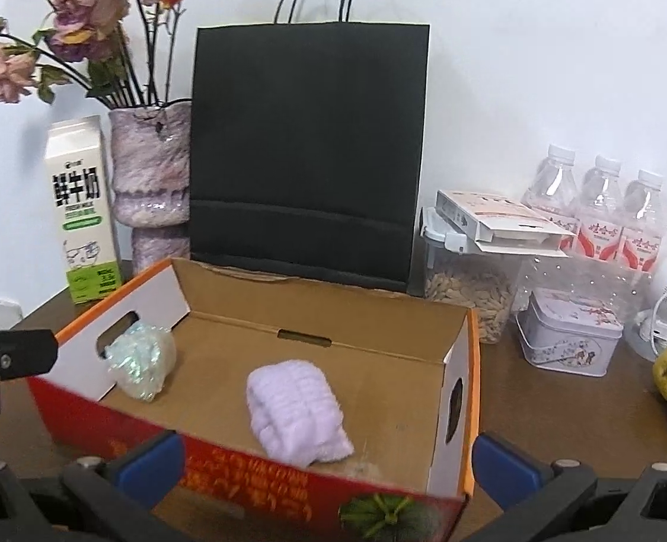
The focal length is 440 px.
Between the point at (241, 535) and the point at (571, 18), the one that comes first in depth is the point at (241, 535).
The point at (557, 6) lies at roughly 403 millimetres from the camera.
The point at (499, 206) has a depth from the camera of 449 millimetres.
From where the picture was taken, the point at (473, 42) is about 451 millimetres away.
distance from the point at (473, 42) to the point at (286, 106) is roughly 235 millimetres
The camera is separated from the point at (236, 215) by 479 millimetres.
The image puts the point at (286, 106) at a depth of 425 millimetres.
